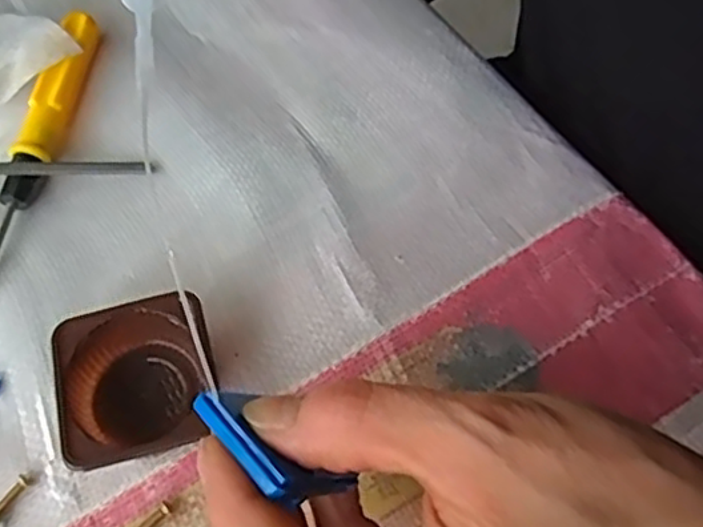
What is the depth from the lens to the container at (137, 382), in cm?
27.7
